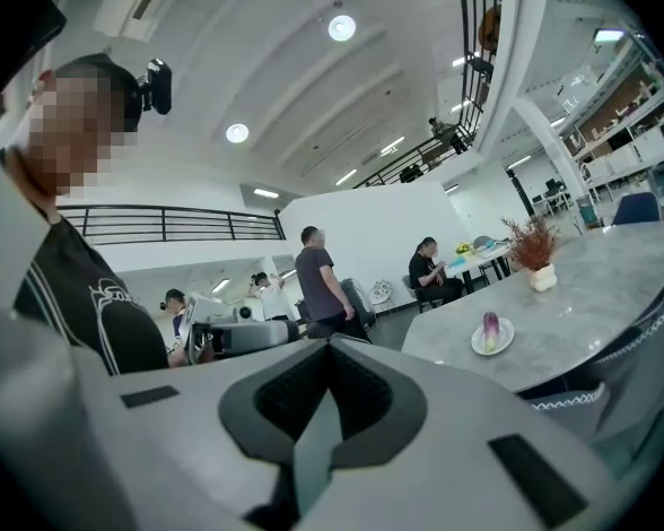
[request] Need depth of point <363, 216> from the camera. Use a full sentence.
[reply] The camera sees point <363, 216> at a depth of 372.8 cm.
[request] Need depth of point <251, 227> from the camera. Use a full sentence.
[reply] The camera sees point <251, 227> at a depth of 444.5 cm.
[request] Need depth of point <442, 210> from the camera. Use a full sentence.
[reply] The camera sees point <442, 210> at a depth of 286.7 cm.
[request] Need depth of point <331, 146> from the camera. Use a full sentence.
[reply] The camera sees point <331, 146> at a depth of 607.4 cm.
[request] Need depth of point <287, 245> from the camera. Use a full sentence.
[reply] The camera sees point <287, 245> at a depth of 508.5 cm.
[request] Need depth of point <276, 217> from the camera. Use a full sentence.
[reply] The camera sees point <276, 217> at a depth of 530.3 cm.
